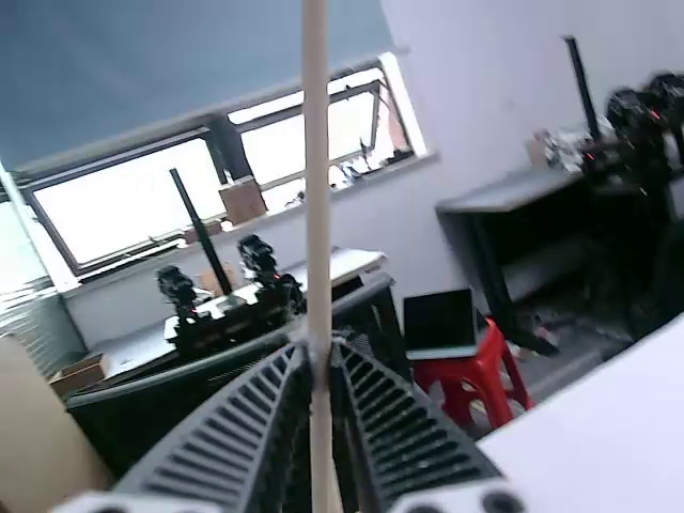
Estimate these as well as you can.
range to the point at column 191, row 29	197.8 centimeters
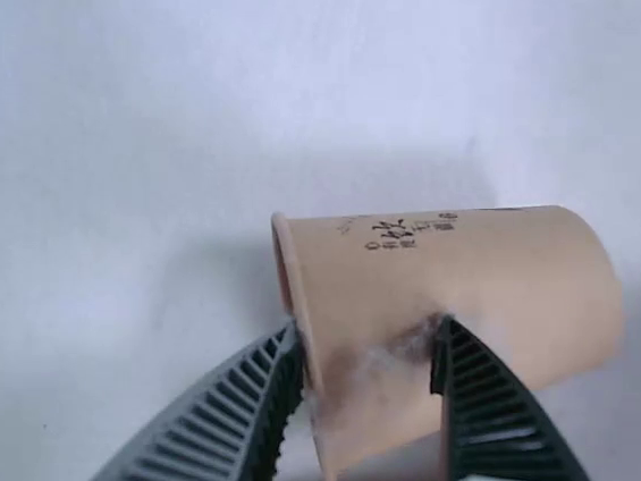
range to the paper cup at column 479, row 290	13.4 centimeters
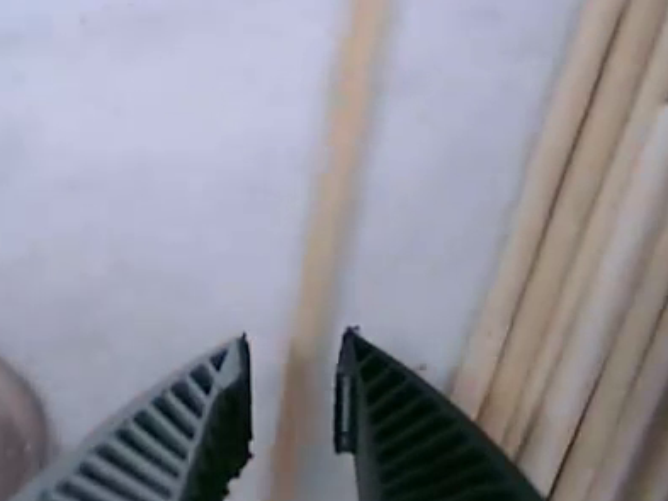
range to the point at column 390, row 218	13.2 centimeters
